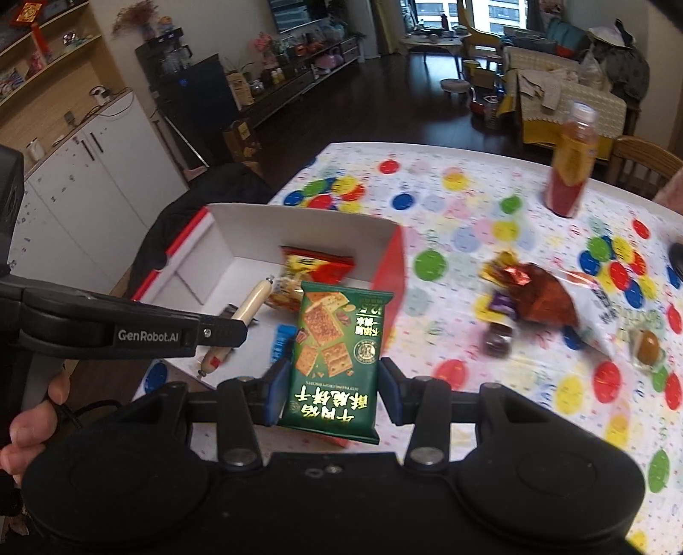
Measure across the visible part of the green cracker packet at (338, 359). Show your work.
Actual size ≈ 7.3 cm
Edge pixels: (328, 435), (349, 287)
Size in the image = √((349 − 328)² + (435 − 287)²) = 149 px
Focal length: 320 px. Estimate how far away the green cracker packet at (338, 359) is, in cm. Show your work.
Depth = focal length × actual size ÷ size in the image = 320 × 7.3 ÷ 149 = 15.7 cm
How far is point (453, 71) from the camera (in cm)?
280.5
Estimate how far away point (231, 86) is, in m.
2.02
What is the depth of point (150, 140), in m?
1.55
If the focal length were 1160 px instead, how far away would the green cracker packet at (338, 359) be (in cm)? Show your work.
Depth = focal length × actual size ÷ size in the image = 1160 × 7.3 ÷ 149 = 56.8 cm
